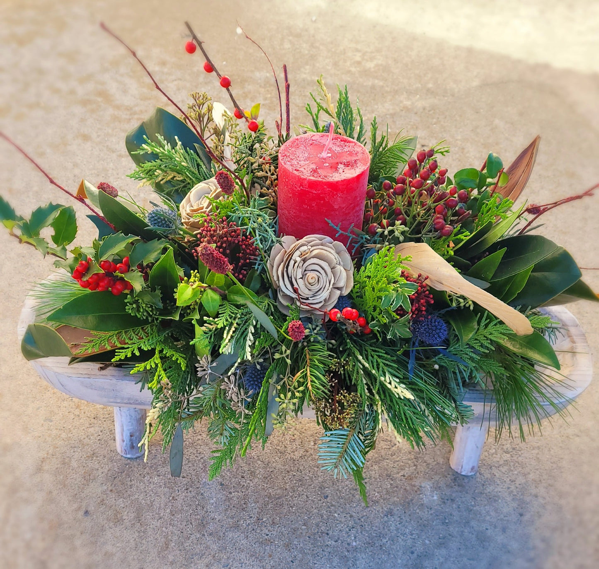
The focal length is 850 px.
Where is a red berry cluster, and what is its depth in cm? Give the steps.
Location: (417, 200)
Endpoints: (367, 207), (468, 194)
Size in pixels = sqrt((468 - 367)^2 + (207 - 194)^2) = 102 px
Actual size ≈ 8.7 cm
Distance from the camera = focal length * actual size / size in pixels = 850 * 8.7 / 102 = 72.5 cm
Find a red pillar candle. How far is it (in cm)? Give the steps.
Location: (321, 185)
Endpoints: (304, 236), (336, 134)
Size in pixels = sqrt((336 - 304)^2 + (236 - 134)^2) = 107 px
Actual size ≈ 8.8 cm
Distance from the camera = focal length * actual size / size in pixels = 850 * 8.8 / 107 = 69.9 cm
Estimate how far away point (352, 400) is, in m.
0.707
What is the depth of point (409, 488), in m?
0.923
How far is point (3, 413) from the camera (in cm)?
99.6
